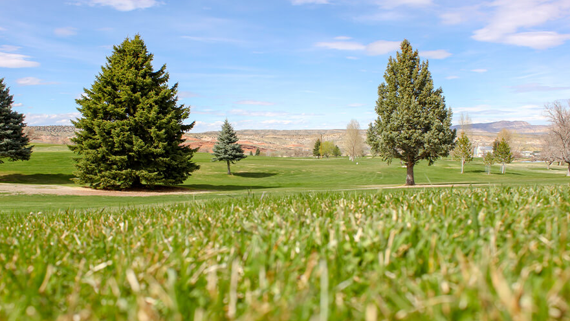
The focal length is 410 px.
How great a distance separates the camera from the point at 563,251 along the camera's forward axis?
1739 mm

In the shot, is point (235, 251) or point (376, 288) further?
point (235, 251)

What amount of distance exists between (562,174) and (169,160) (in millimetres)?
58878

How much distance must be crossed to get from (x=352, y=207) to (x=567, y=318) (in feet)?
7.98

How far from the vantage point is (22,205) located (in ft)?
52.2

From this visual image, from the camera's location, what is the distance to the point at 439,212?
10.2ft

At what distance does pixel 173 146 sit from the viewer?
31328 mm

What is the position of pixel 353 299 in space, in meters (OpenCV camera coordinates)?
(0.23, 0.47, 1.40)

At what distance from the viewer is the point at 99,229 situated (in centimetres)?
298

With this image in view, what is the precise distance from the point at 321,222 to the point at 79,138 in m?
32.5

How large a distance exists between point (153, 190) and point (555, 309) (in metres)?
32.2

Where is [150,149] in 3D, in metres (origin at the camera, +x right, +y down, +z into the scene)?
(-9.54, -0.80, 28.96)

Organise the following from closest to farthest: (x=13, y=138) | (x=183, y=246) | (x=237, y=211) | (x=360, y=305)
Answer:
(x=360, y=305), (x=183, y=246), (x=237, y=211), (x=13, y=138)

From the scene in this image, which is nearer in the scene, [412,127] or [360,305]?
[360,305]

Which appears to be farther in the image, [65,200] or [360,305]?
[65,200]

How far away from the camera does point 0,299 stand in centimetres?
140

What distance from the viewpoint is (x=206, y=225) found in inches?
116

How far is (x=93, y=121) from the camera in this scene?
2978cm

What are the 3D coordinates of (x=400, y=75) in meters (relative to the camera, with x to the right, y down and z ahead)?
(10.04, -7.38, 36.37)

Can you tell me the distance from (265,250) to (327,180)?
47.1 metres

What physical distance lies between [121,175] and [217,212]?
27.9m

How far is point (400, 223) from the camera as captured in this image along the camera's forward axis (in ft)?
7.70

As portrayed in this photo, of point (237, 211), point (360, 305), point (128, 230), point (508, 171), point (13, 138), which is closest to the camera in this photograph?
point (360, 305)
